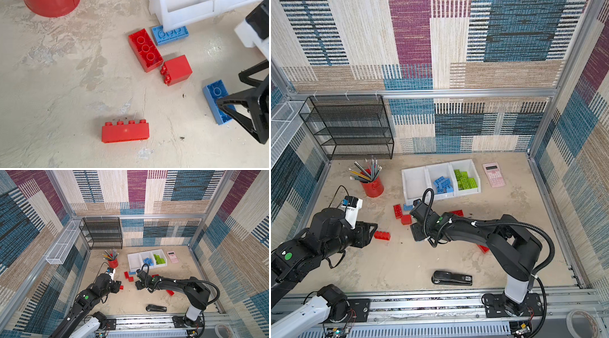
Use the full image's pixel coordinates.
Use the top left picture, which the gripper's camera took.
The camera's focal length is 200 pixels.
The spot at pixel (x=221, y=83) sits 32.0 centimeters from the camera.
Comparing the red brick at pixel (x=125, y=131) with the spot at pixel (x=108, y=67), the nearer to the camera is the red brick at pixel (x=125, y=131).
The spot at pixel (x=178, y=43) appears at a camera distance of 36.4 centimeters.
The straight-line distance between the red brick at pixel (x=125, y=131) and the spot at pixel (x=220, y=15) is 28.9 centimeters.
